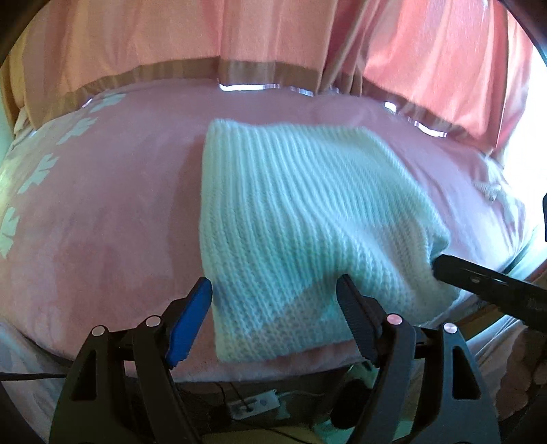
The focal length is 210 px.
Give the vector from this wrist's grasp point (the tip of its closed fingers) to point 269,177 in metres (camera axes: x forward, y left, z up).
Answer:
(0.031, 0.002, 0.071)

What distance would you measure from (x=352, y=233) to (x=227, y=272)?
82 millimetres

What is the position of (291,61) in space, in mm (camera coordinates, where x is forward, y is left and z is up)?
(405, -47, 399)

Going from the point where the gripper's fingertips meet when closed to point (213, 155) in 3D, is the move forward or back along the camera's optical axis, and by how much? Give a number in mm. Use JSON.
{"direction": "forward", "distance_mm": 49}

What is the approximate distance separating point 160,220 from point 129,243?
0.039 m

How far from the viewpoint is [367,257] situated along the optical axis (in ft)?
0.388

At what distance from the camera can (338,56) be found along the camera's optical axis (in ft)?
1.291

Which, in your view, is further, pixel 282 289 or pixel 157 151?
pixel 157 151

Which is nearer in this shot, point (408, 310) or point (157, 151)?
point (408, 310)

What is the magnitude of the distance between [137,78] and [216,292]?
604 millimetres

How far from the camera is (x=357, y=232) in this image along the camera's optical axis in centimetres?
13.6

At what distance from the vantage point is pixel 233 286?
0.115 meters

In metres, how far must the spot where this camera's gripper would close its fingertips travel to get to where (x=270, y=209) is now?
0.045

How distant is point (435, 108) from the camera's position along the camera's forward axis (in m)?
0.470

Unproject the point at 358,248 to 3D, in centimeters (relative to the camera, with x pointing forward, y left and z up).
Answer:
(12.0, -5.2, -1.6)

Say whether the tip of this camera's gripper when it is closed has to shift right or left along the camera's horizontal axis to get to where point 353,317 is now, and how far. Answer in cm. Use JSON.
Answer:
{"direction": "right", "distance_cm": 3.8}

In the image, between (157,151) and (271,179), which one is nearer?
(271,179)

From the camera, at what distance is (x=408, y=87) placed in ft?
1.475

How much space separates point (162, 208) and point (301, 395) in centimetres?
51.2

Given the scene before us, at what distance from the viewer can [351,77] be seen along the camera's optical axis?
1.534ft

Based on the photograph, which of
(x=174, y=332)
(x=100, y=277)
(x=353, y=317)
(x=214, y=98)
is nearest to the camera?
(x=174, y=332)

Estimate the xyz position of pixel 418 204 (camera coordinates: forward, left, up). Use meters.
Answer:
(0.156, -0.132, 0.017)

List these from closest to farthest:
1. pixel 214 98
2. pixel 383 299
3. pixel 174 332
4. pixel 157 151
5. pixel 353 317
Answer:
pixel 174 332
pixel 353 317
pixel 383 299
pixel 157 151
pixel 214 98

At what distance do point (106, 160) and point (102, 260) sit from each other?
0.567ft

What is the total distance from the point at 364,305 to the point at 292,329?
0.160 feet

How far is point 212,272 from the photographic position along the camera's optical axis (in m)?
0.119

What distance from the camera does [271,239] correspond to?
12.7 centimetres
